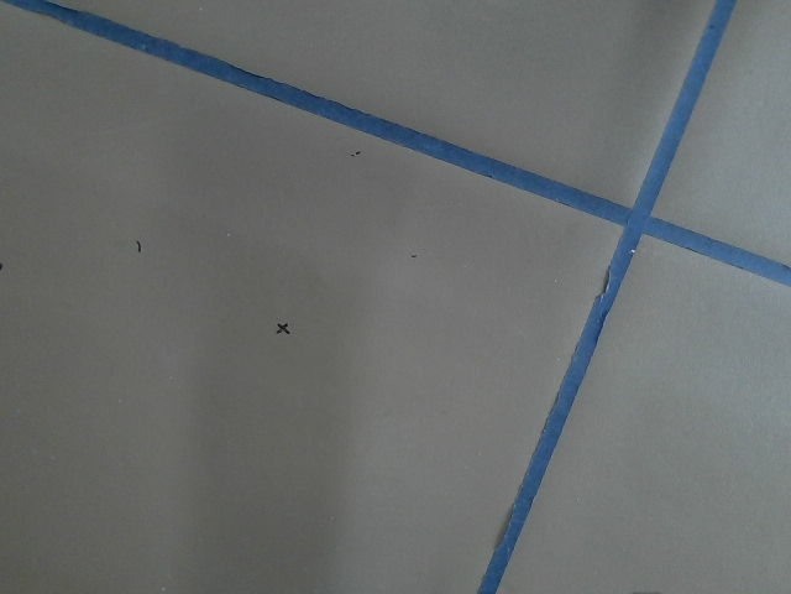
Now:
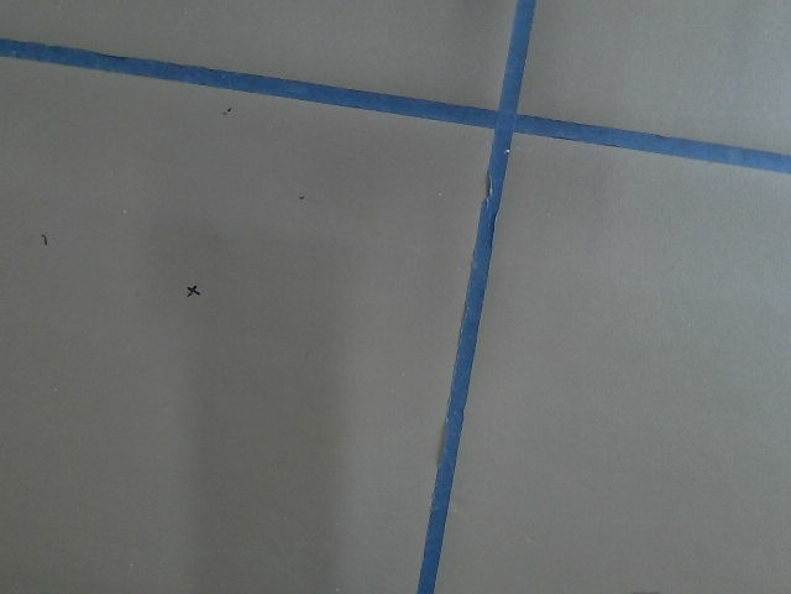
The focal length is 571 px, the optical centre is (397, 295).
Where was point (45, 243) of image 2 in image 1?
[138, 249]
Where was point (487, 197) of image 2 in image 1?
[602, 293]
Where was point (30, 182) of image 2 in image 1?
[134, 184]
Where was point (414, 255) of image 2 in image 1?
[516, 336]
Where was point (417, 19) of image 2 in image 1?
[570, 99]
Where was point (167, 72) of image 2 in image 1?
[301, 101]
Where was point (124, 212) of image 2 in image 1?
[227, 234]
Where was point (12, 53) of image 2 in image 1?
[142, 47]
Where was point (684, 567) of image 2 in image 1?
out of view
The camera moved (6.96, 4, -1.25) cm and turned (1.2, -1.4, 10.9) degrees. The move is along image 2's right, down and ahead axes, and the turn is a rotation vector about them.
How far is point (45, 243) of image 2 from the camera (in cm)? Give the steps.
Same point in image 1: (138, 249)
Lens distortion: small
With the camera's turn undone = (138, 249) rotated by (-1.2, 1.4, -10.9) degrees = (152, 309)
Disparity in x = 152 - 45 = 107 px
Pixels from centre = 152 - 397 = -245 px
Depth = (focal length * move right - pixels from centre * move ahead) / disparity = (571 * 6.96 - (-245) * (-1.25)) / 107 = (3974.16 - 306.25) / 107 = 3667.91 / 107 = 34.3 cm
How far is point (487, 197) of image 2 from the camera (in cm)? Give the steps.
Same point in image 1: (602, 293)
Lens distortion: small
With the camera's turn undone = (602, 293) rotated by (-1.2, 1.4, -10.9) degrees = (615, 265)
Disparity in x = 615 - 487 = 128 px
Pixels from centre = 615 - 397 = 218 px
Depth = (focal length * move right - pixels from centre * move ahead) / disparity = (571 * 6.96 - 218 * (-1.25)) / 128 = (3974.16 - (-272.5)) / 128 = 4246.66 / 128 = 33.2 cm
